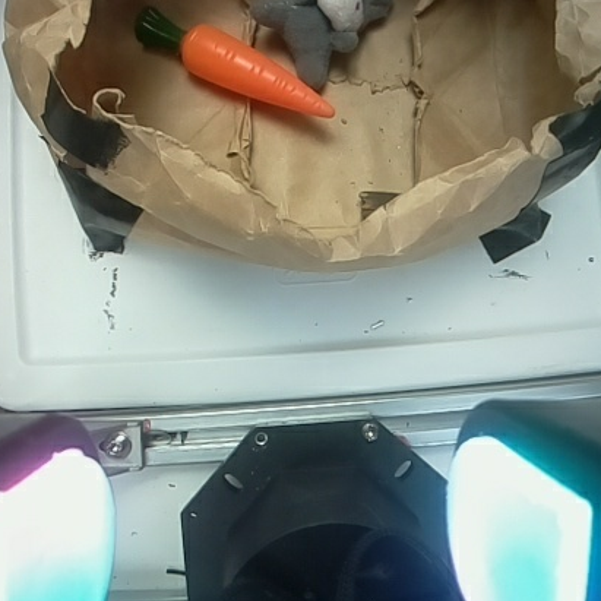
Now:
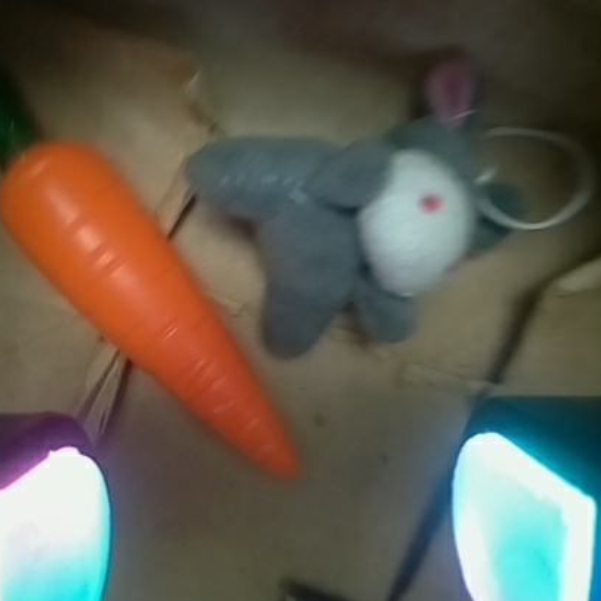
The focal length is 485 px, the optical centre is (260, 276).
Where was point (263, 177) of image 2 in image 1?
[278, 4]
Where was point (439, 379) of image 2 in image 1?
[390, 83]
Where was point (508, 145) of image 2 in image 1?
out of view
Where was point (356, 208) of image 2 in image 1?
out of view
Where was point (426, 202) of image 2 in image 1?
out of view
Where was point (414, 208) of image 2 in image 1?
out of view
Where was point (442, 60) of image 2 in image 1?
out of view
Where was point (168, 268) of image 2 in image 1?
[254, 53]
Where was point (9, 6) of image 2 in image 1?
out of view
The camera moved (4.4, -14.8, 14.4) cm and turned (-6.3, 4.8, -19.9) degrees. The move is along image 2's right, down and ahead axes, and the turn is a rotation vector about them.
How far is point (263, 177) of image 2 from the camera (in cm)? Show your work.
Match in image 1: (278, 4)
Lens distortion: too large to triangulate
Depth by eye ≈ 10.2 cm
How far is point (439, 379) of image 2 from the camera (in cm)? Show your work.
Match in image 1: (390, 83)
Lens distortion: small
Corrected for the turn = (390, 83) rotated by (6.3, -4.8, 19.9) degrees = (421, 76)
Parallax in y = 76 − 379 = -303 px
Pixels from centre = 76 − 276 = -200 px
Depth = (focal length × move down − pixels from centre × move ahead) / parallax = (485 × (-14.8) − (-200) × 14.4) / (-303) = (-7178 − (-2880)) / (-303) = -4298 / (-303) = 14.2 cm
